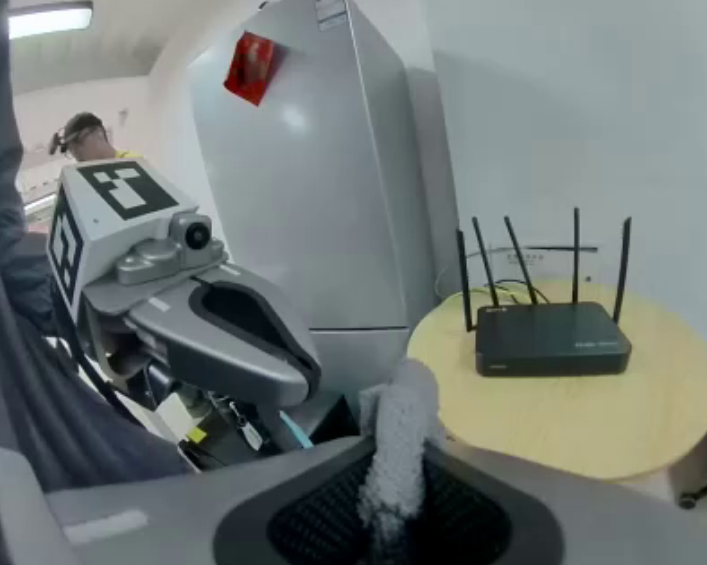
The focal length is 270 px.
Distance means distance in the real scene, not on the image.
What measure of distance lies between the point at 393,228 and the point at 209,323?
51.3 centimetres

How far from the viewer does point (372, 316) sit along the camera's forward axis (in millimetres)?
696

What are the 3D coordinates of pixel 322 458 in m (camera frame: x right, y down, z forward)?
(-0.012, 0.058, 0.080)

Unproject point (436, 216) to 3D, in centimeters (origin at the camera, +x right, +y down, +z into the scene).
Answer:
(32.2, -26.5, 101.9)

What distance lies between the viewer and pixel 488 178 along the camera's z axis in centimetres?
69.7

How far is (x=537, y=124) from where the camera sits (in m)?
0.565

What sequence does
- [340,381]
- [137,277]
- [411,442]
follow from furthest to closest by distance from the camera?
[340,381], [137,277], [411,442]

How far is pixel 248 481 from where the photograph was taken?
6.2cm

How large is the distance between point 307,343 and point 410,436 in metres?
0.089

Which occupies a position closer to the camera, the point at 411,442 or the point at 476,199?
the point at 411,442

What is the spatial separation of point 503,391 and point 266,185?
0.695 meters

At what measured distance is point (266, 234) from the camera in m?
0.744

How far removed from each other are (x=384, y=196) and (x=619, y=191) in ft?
2.008

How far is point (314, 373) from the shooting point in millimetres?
142

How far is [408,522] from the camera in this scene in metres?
0.069

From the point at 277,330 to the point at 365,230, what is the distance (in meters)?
0.480

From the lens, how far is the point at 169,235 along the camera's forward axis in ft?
0.544

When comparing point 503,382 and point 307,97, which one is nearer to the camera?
point 503,382

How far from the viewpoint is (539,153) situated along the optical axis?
59.0 cm

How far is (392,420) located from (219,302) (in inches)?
5.43

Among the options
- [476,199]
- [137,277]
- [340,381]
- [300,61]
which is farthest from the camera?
[340,381]

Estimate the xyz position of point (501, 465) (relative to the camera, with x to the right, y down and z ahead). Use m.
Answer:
(0.046, 0.058, 0.066)

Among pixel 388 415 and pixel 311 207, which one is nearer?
pixel 388 415
